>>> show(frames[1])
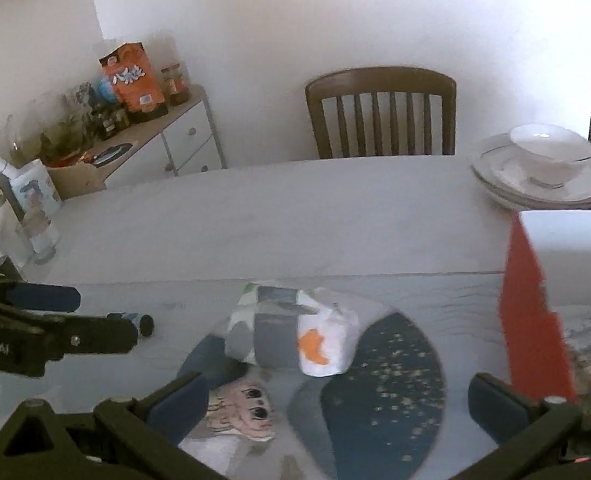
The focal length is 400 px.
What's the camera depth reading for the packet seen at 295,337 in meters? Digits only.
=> 0.325
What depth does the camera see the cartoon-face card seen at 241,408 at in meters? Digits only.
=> 0.286
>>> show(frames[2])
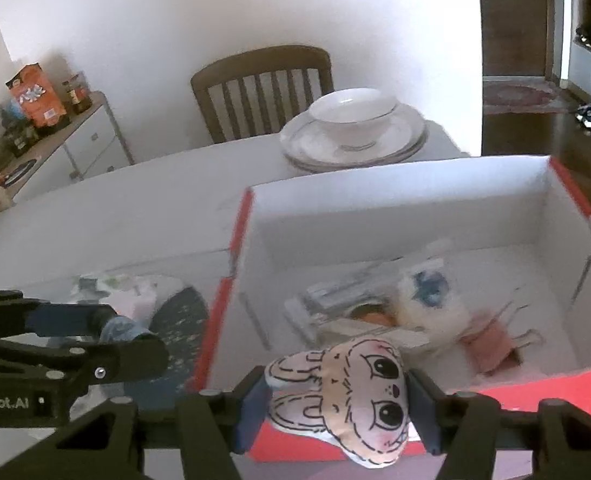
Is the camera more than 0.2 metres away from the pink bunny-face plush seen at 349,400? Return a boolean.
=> false
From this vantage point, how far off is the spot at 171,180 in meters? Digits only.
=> 0.657
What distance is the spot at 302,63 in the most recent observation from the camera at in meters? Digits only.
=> 1.114
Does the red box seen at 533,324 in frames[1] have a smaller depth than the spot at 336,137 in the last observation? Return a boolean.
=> true
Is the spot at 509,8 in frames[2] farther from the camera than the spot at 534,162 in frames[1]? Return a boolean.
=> true
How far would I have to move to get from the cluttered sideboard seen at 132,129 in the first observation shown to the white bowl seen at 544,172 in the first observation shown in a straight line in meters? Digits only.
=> 1.105
